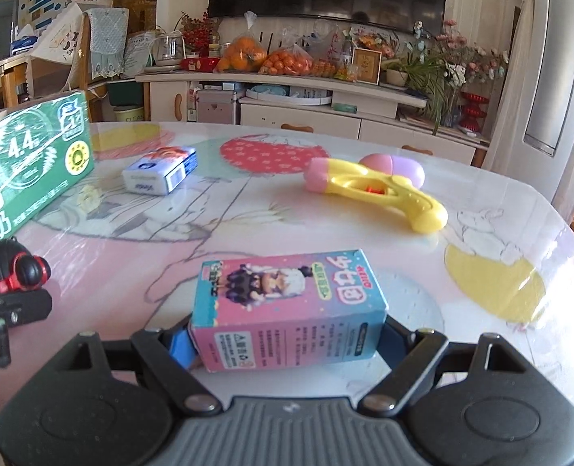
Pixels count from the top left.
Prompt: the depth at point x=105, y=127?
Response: 456 mm

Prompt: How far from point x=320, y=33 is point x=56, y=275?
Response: 1513 mm

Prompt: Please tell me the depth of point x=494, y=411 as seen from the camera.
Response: 43 mm

